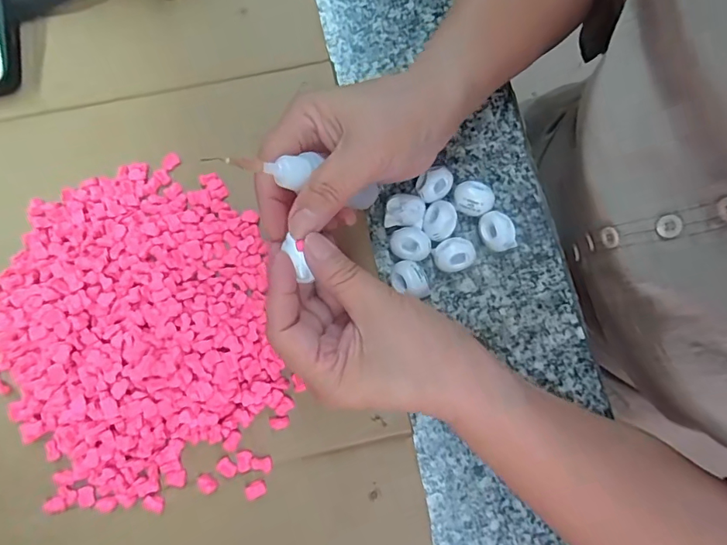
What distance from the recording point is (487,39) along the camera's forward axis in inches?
10.86

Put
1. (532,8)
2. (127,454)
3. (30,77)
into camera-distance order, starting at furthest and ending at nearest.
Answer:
(30,77), (532,8), (127,454)

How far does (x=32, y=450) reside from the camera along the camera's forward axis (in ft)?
0.910

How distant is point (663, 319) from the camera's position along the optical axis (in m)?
0.250

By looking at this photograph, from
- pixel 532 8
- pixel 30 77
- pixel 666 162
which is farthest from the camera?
pixel 30 77

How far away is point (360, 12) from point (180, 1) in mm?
136

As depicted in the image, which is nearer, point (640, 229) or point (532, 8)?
point (640, 229)

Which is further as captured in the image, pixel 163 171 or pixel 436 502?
pixel 163 171

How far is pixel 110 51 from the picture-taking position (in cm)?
34.3

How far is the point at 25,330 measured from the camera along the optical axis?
0.279 meters

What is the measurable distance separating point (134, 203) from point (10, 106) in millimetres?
126

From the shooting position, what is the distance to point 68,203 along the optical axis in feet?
1.006

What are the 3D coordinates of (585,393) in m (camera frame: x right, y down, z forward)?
(0.136, 0.074, 0.289)

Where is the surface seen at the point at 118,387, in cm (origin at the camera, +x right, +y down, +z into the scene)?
(-13.7, 6.4, 26.2)

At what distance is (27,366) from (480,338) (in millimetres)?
272

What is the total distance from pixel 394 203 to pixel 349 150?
2.92 inches

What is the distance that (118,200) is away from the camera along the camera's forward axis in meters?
0.305

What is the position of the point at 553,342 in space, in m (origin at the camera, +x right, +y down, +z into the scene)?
(0.120, 0.044, 0.296)

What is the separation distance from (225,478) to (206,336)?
8.4 centimetres

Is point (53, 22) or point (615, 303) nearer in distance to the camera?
point (615, 303)

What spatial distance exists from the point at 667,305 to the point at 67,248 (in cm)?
35.0

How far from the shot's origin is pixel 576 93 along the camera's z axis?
47.7 cm

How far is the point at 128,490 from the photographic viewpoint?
0.271m
